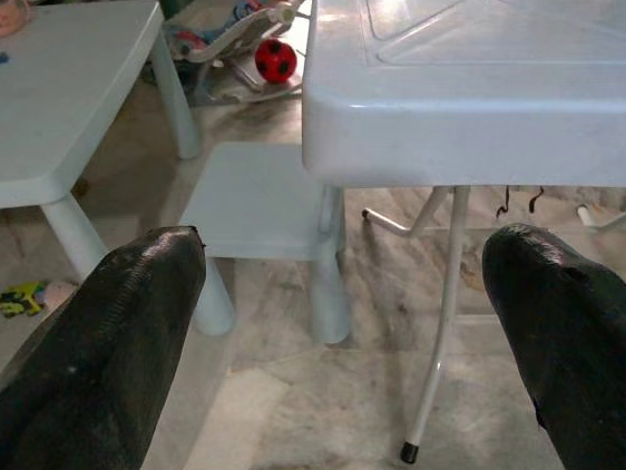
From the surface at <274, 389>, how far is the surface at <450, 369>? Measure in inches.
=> 13.7
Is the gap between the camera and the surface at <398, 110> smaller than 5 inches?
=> no
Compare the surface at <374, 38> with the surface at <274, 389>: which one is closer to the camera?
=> surface at <374, 38>
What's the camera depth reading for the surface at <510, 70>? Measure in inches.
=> 7.7
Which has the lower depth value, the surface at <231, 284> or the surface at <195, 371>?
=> surface at <195, 371>
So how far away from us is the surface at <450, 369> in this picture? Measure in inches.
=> 35.1
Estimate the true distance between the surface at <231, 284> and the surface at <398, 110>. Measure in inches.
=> 36.1
